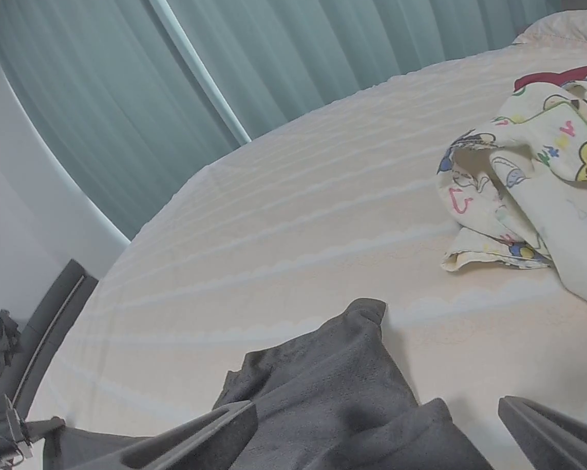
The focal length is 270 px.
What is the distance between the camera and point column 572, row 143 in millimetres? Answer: 100 mm.
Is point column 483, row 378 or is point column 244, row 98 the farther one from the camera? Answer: Point column 244, row 98.
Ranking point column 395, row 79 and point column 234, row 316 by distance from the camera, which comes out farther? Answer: Point column 395, row 79.
